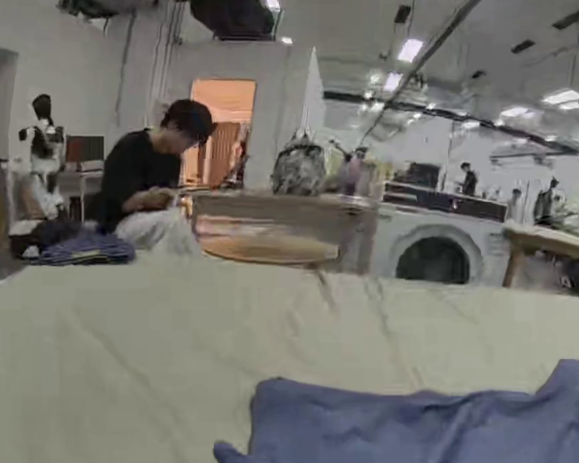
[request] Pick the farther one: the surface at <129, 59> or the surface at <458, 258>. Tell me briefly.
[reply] The surface at <129, 59> lies farther out.
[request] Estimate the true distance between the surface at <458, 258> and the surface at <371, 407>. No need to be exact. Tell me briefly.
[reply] Estimated: 1.4 meters.
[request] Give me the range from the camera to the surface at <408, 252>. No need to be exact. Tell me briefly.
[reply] Roughly 1.6 meters.
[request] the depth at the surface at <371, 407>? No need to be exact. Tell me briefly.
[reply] Around 0.4 meters.
